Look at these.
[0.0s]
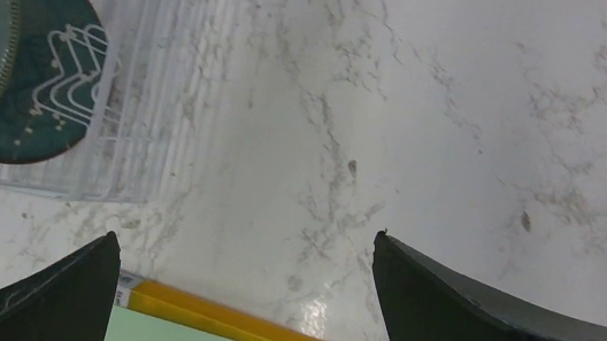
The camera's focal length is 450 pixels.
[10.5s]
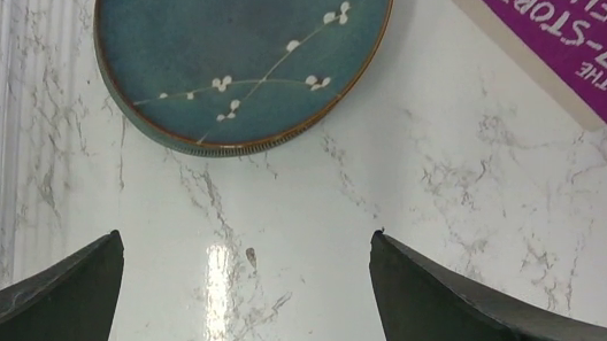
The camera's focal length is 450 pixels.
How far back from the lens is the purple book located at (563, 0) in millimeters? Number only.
264
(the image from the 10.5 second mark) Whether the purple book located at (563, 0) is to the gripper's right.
Yep
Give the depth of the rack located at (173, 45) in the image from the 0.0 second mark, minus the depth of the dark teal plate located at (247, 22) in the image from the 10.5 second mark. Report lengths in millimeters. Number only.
167
